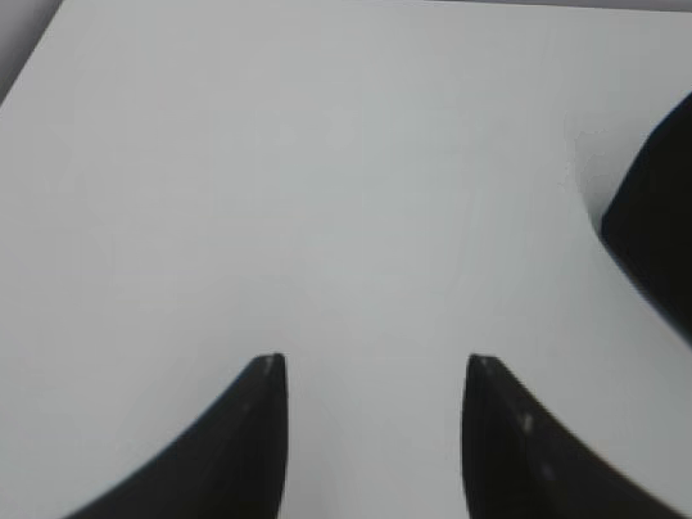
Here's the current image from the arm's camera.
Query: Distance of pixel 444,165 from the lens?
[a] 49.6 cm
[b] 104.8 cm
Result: a
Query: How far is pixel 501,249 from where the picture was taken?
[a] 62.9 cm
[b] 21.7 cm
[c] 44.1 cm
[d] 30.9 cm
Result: c
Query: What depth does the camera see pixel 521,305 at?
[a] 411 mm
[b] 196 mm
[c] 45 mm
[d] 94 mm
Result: a
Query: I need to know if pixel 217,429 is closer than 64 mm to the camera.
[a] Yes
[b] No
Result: b
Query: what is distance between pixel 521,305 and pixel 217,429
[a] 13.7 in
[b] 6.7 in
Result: a
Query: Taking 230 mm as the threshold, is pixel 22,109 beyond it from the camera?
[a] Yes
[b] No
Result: a
